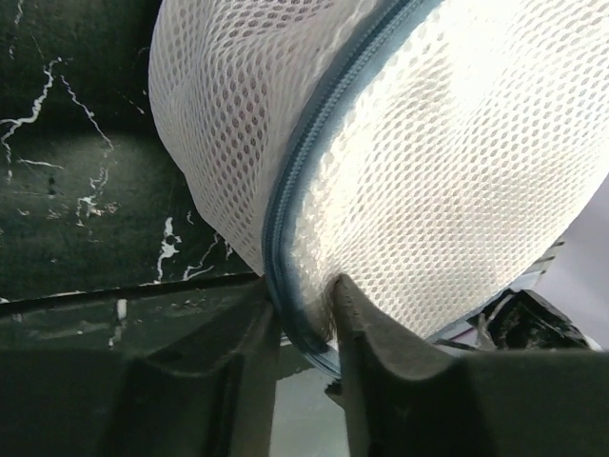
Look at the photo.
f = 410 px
Where along the depth axis is point (x=533, y=331), counting from the camera? Tell me briefly. About 15.8 in from the camera.
Tell me: point (x=510, y=69) or point (x=360, y=150), which is nearer the camera? Tell me briefly. Point (x=360, y=150), I think.
Report the depth value at point (x=16, y=338). Answer in a sentence. I'd say 8.5 in.
Tell me the distance from the viewpoint to point (x=221, y=119). Tell me briefly. About 4.8 in from the camera.
Give me the range from the camera to point (x=368, y=357). Tell me briefly. Approximately 2.9 in.
